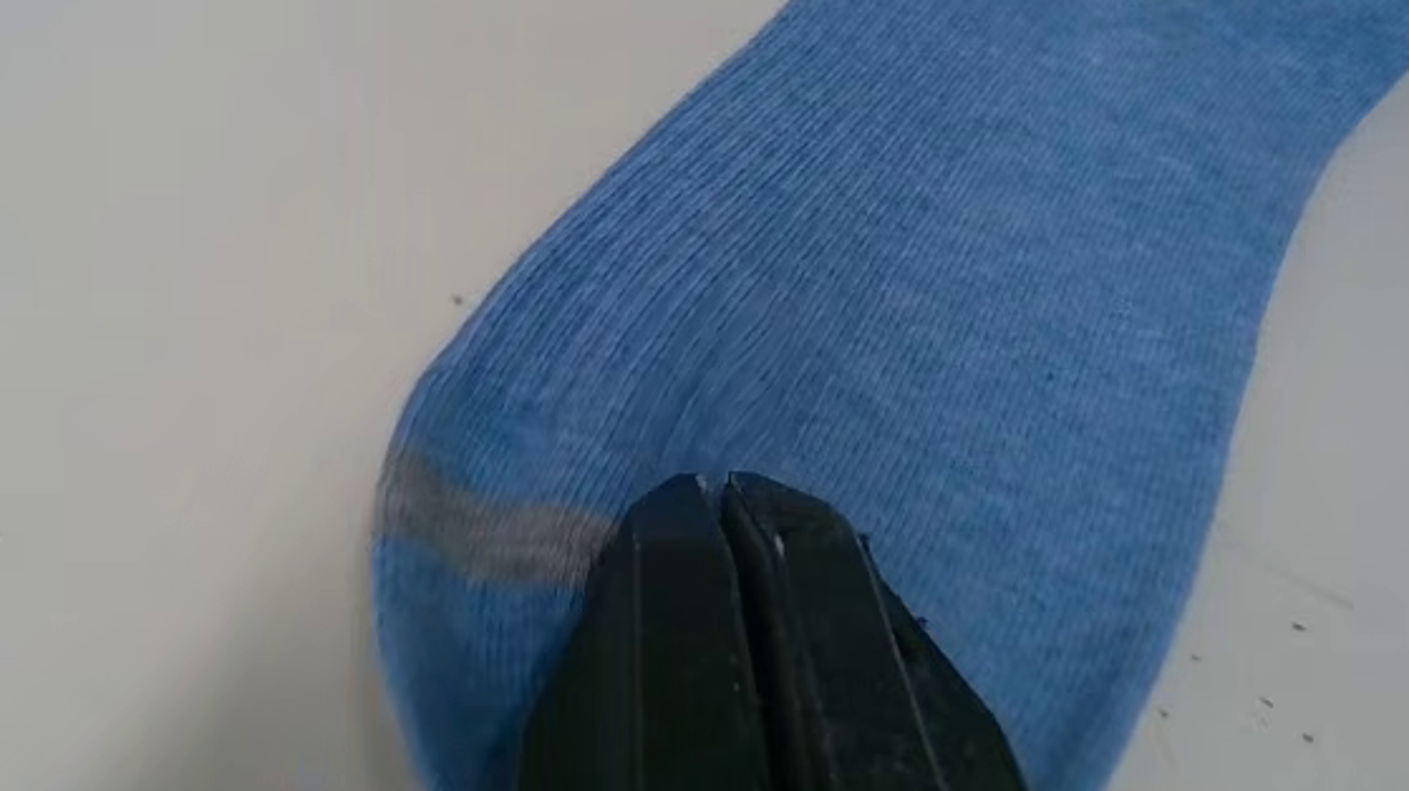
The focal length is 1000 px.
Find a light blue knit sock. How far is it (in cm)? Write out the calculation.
Pixel: (933, 270)
Edge pixels: (561, 224), (1210, 508)
Apparent size = √((1210 - 561)² + (508 - 224)²) = 708 px
Actual size ≈ 7.6 cm
Depth = focal length · actual size / apparent size = 1000 · 7.6 / 708 = 10.7 cm
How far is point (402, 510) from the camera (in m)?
0.092
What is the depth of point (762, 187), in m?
0.118
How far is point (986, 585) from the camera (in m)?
0.096
